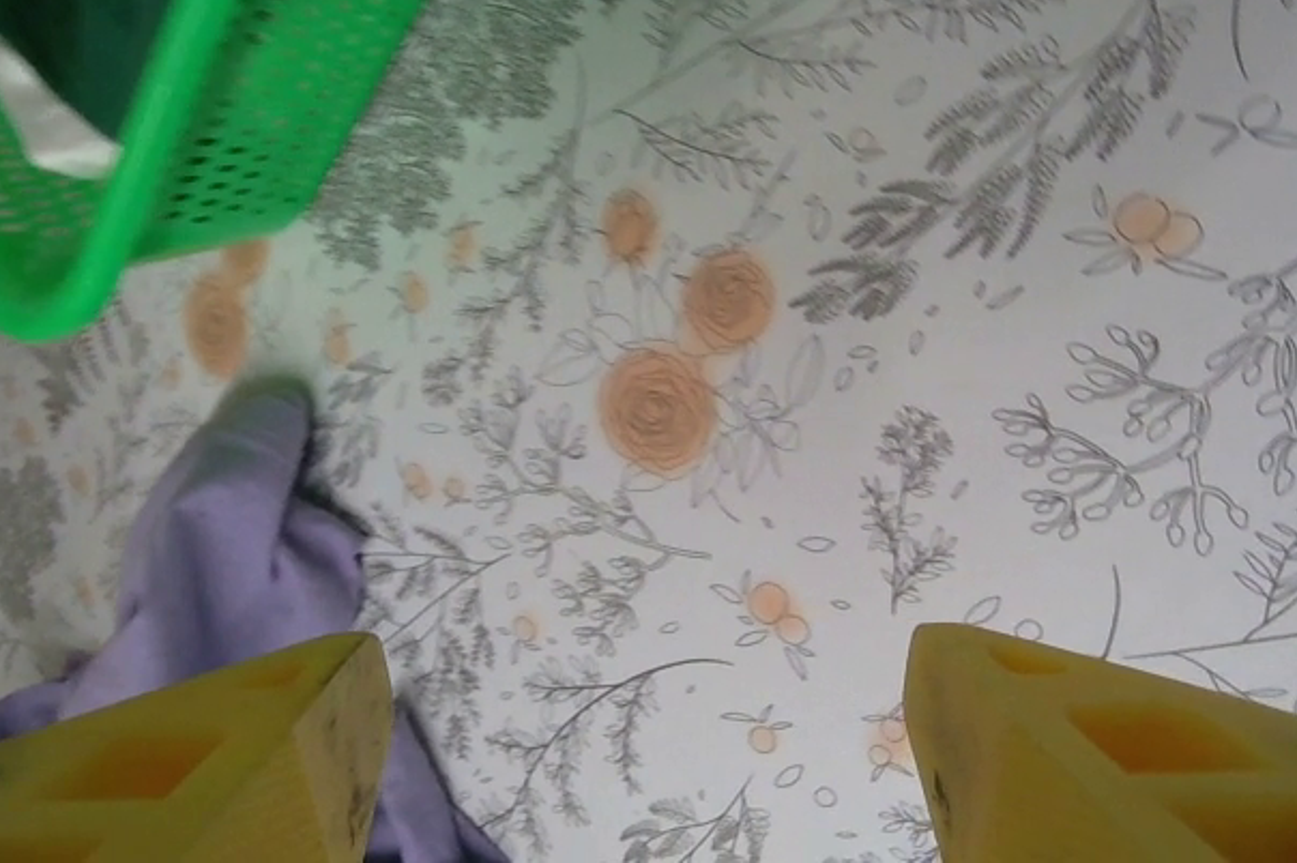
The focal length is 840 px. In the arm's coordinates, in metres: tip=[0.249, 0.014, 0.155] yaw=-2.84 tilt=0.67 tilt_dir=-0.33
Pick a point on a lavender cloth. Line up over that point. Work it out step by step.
Lavender cloth: at (241, 572)
Going straight down, the gripper lands at: (941, 450)
Error right in the picture ≈ -0.230 m
Error up in the picture ≈ -0.056 m
Picture right, in the arm's axes = (cos(yaw), sin(yaw)) = (cos(-2.84), sin(-2.84)) = (-0.955, -0.297)
Picture up, in the arm's axes = (-sin(yaw), cos(yaw)) = (0.297, -0.955)
Move = error right × picture right + error up × picture up = -0.230 × (-0.955, -0.297) + (-0.056) × (0.297, -0.955) = (0.203, 0.122) m
Target = tip + move = (0.249, 0.014) + (0.203, 0.122) = (0.452, 0.136) m
Length of the move = √(0.203² + 0.122²) = 0.237 m
Already lined up (within 0.02 m)? 0.237 ≥ 0.02, so no
